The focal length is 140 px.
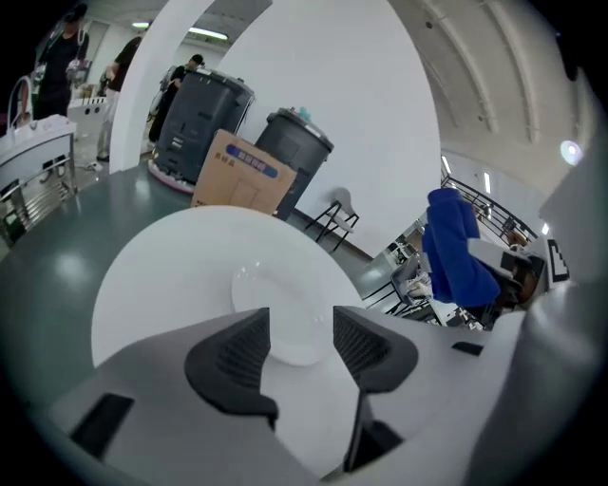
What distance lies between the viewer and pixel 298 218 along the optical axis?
7.148 feet

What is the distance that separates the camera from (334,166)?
5.895 ft

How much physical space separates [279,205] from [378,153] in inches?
63.58

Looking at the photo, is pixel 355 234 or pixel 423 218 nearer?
pixel 355 234

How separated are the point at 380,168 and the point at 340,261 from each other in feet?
4.968

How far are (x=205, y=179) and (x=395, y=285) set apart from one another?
2.304m

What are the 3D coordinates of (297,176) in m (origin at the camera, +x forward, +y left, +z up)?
(1.134, 0.042, 0.540)

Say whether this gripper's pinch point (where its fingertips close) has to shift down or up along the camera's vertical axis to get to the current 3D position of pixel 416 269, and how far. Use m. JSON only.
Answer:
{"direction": "down", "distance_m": 0.337}

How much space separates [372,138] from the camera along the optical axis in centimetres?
156.5

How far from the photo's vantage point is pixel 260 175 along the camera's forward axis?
910 mm

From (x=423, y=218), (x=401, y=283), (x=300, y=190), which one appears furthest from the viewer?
(x=423, y=218)

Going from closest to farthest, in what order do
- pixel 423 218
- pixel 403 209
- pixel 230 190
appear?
pixel 230 190, pixel 403 209, pixel 423 218

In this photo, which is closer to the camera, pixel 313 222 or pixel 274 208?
pixel 274 208

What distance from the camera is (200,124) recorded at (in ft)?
2.498

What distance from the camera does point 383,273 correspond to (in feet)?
9.076

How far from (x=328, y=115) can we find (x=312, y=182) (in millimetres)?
898

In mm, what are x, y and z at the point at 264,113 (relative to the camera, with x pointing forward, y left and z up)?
(1259, 427, 1424)

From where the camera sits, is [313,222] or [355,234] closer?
[313,222]

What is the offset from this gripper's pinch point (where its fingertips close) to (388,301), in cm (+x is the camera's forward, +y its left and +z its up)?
(184.5, -132.6, -90.2)

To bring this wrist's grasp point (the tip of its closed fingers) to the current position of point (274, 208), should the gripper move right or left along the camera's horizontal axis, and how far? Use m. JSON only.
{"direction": "left", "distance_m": 0.223}

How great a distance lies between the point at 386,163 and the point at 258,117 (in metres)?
1.803

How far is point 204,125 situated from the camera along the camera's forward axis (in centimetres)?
77.7

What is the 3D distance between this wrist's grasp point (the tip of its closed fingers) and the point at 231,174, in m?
1.054

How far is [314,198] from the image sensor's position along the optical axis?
2.063m

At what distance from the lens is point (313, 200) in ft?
6.817

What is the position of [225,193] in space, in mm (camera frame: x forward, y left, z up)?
(941, 561, 346)

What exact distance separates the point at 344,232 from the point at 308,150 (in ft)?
5.618
